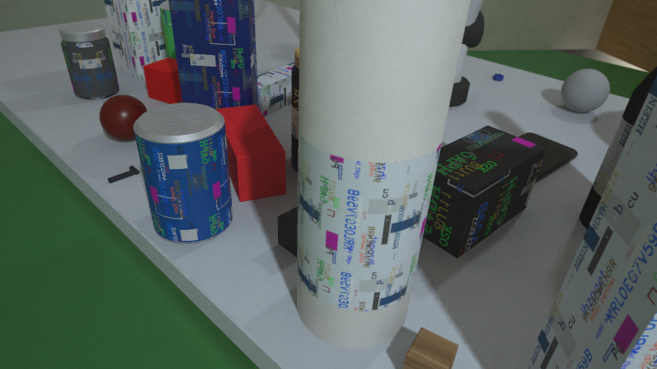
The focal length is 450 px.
Prompt: nearer the camera? the ball seen at (121,116) or the cube seen at (163,80)
Reply in plain English.
Response: The ball, by the look of it.

Prompt: Work out how far the can seen at (185,170) is from the camera's viewpoint. Reply in plain English.
Response: Maybe 36.7 cm.

Prompt: Need the farther of the point at (586,206) and the jar seen at (89,60) from the camera. Reply in plain English.
Response: The jar seen at (89,60), by depth.

Prompt: Does the camera see the point at (585,220) from a shorter distance than the point at (175,118)?
Response: No

Prompt: Give me the range from the camera to the point at (588,126). Reply in plain English.
Response: It's roughly 67.4 cm from the lens.

